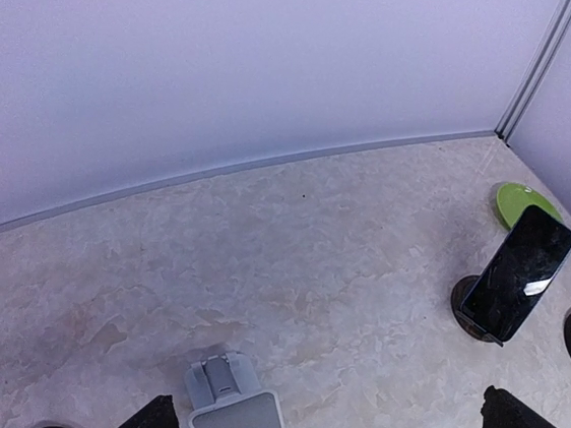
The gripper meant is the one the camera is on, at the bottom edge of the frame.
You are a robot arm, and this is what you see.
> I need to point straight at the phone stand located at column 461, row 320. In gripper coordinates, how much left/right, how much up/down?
right: 16.0cm; down: 17.3cm
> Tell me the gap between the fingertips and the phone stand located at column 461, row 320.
~34.5cm
